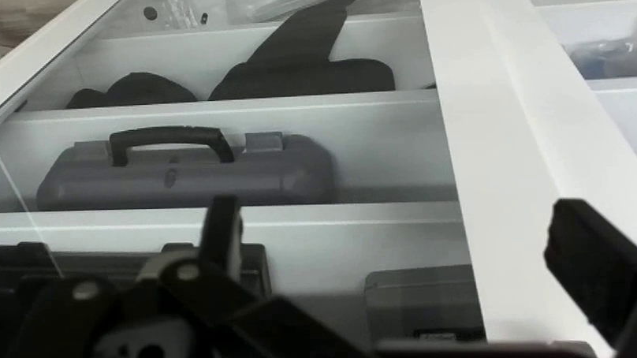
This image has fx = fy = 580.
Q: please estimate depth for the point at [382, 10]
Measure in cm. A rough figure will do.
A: From the lens, the point at [382, 10] is about 90 cm away.
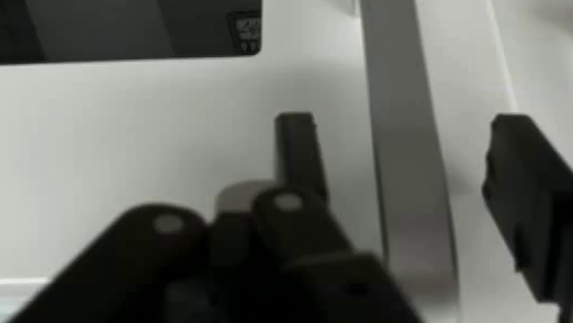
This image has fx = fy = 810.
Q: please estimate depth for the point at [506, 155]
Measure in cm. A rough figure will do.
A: From the lens, the point at [506, 155] is about 16 cm away.
